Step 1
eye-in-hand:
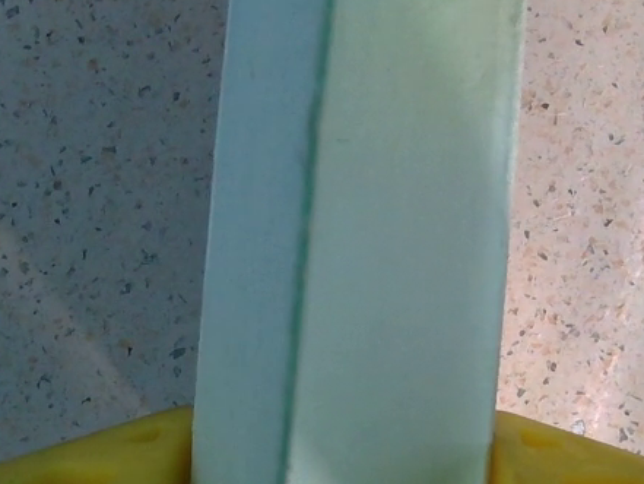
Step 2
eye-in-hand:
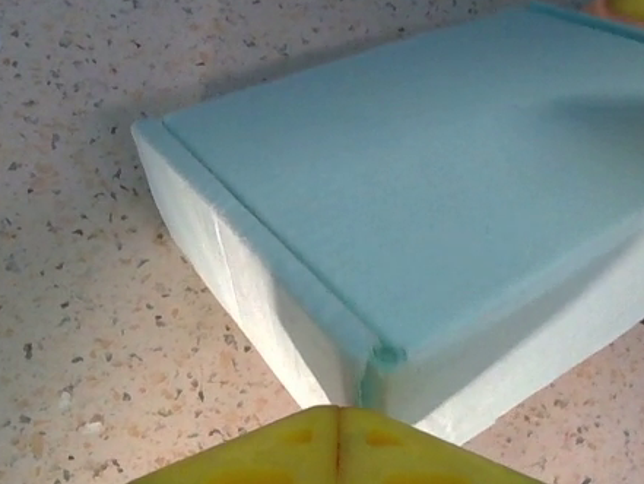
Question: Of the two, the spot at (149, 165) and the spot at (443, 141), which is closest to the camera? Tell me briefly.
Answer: The spot at (443, 141), I think.

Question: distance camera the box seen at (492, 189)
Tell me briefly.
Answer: Estimated at 11.6 cm.

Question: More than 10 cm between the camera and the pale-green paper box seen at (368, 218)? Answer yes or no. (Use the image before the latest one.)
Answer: No

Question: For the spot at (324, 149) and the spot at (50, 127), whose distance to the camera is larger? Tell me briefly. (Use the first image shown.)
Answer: The spot at (50, 127) is more distant.

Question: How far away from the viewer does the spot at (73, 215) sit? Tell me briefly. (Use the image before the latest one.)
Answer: Approximately 18.5 cm.

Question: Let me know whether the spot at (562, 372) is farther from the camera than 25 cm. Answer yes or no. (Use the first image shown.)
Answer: No

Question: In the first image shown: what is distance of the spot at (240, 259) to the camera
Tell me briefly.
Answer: The spot at (240, 259) sits about 7.1 cm away.

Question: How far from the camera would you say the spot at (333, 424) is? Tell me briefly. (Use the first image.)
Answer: Roughly 6.8 cm.

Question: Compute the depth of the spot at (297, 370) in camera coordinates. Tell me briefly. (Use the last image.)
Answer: 11.7 cm or so.

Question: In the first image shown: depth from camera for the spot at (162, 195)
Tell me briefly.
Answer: I'd say 18.3 cm.

